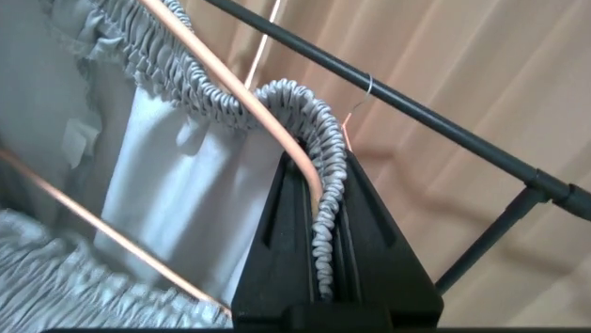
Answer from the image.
What's the z-distance of the spot at pixel [493, 130] from the camera? A rough figure will do. That's 538 millimetres.
Is the spot at pixel [574, 14] at less than 700 millimetres from the camera? Yes.
Checking: how far is the spot at pixel [517, 65] from the spot at pixel [518, 82]? A rough figure will do. About 28 millimetres.
From where this photo was taken, how far away is the spot at pixel [517, 65]? A rough figure will do. Its depth is about 493 millimetres.
Are the camera and the spot at pixel [552, 36] more than 800 millimetres apart? No.
